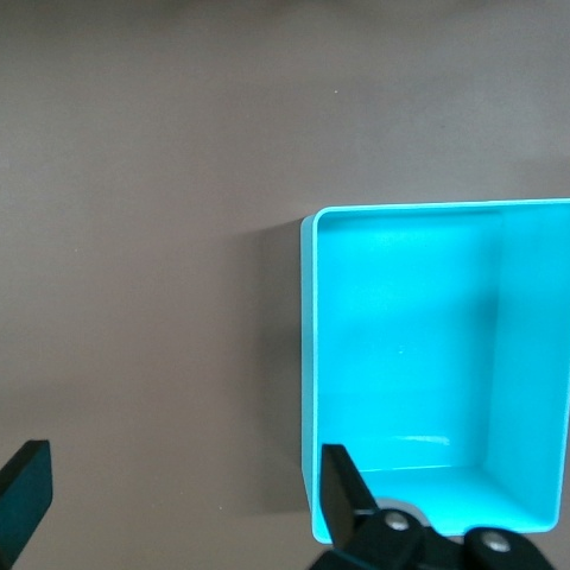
* **the turquoise bin at (439, 308) left-right relation to gripper:** Right.
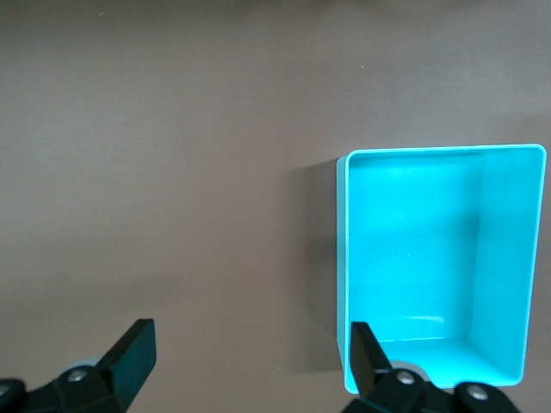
* **the turquoise bin at (439, 223) left-right relation to gripper:** Right.
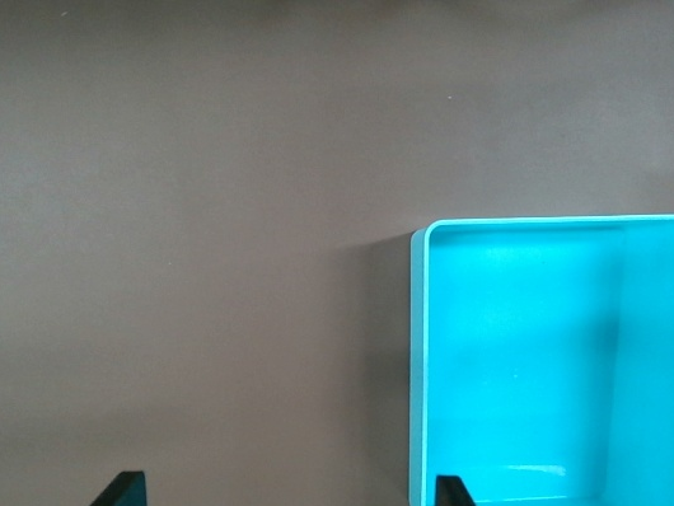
* **the turquoise bin at (560, 327) left-right relation to gripper:** Right.
